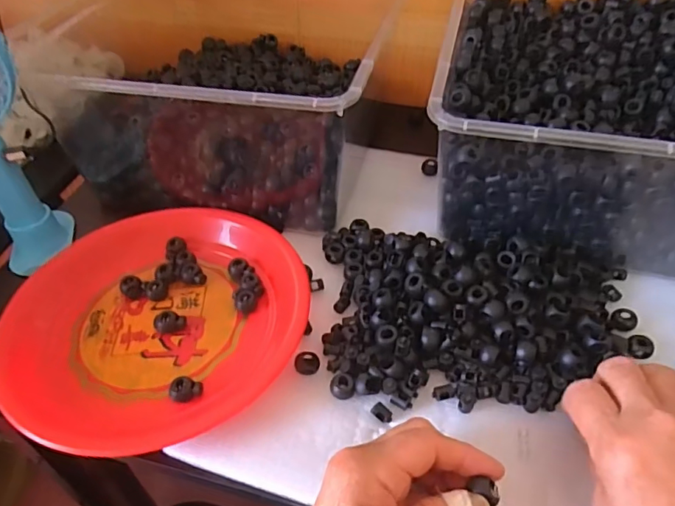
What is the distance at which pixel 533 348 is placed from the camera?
1.174 ft

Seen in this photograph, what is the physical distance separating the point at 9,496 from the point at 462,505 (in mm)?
1067

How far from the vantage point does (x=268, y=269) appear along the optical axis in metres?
0.424

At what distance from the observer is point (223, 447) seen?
323 mm

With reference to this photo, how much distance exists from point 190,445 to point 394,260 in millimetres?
205

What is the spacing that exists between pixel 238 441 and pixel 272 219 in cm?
20.3

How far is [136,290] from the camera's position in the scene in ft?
1.351

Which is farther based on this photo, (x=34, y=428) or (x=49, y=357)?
(x=49, y=357)

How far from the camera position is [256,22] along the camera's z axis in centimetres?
69.1

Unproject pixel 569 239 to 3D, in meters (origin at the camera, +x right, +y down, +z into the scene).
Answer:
(0.186, -0.010, 0.421)

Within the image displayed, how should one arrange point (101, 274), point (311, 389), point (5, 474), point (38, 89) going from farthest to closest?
point (5, 474)
point (38, 89)
point (101, 274)
point (311, 389)

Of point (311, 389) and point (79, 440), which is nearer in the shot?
point (79, 440)

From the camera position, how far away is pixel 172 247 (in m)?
0.444

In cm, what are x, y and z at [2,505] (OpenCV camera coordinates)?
(-66.0, 49.8, 95.8)

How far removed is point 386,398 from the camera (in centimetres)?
34.6

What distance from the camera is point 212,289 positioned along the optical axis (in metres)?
0.417

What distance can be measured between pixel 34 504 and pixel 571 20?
46.38 inches

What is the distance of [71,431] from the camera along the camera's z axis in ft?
1.016

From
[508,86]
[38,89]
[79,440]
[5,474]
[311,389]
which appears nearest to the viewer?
[79,440]

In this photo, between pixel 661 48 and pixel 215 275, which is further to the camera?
pixel 661 48

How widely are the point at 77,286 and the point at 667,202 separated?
44.9 cm

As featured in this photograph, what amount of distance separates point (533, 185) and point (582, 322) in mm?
104

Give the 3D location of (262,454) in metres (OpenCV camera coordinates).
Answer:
(-0.048, 0.130, 0.322)
